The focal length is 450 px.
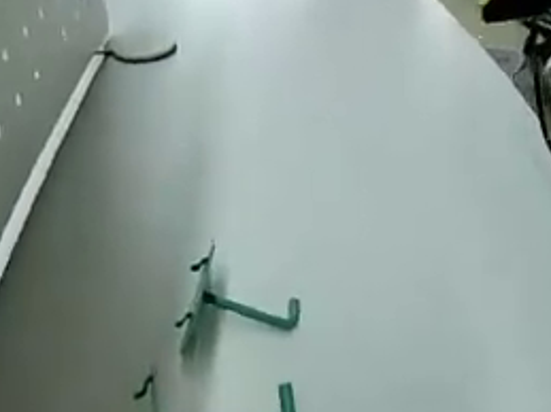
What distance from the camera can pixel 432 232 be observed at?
221 mm

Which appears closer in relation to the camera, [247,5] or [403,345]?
[403,345]

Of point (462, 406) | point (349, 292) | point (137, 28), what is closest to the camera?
point (462, 406)

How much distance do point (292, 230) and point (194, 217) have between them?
0.153ft

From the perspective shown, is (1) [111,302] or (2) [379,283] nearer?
(1) [111,302]

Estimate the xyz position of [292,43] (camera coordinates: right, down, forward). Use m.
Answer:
(0.020, -0.132, 0.354)

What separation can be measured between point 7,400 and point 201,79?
23.8 centimetres

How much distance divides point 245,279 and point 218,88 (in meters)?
0.155

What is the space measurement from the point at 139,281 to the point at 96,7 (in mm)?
232

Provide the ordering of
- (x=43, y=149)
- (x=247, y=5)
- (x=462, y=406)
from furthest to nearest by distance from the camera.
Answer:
(x=247, y=5), (x=43, y=149), (x=462, y=406)

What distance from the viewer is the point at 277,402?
6.00 inches

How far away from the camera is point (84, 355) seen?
154 mm

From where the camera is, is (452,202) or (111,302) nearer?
(111,302)

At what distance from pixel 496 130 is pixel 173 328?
266 millimetres

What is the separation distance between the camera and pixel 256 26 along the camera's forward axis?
0.376 metres

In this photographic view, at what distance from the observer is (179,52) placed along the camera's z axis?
0.332 m

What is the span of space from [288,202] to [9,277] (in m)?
0.138

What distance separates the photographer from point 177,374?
15.4cm

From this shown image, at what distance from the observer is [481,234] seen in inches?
8.86

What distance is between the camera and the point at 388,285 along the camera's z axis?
195 mm

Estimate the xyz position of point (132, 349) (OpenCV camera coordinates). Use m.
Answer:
(-0.053, 0.055, 0.159)

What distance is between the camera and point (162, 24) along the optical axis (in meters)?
0.370

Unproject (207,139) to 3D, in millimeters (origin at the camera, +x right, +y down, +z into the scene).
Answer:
(-38, -38, 254)
